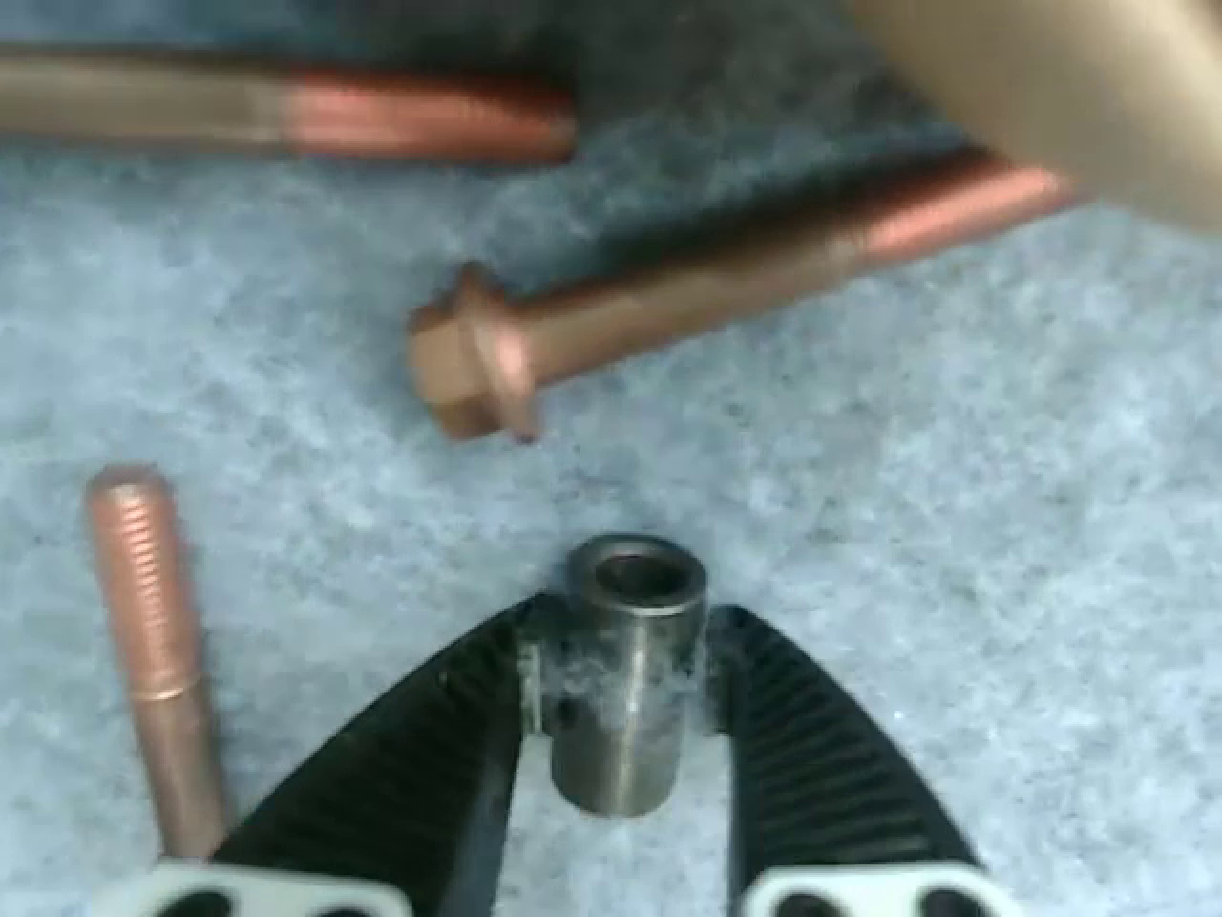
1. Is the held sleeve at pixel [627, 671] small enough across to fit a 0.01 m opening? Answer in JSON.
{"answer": false}
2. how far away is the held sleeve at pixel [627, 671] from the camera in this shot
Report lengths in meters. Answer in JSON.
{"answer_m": 0.103}
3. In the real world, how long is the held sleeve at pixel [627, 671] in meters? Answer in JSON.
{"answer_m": 0.037}
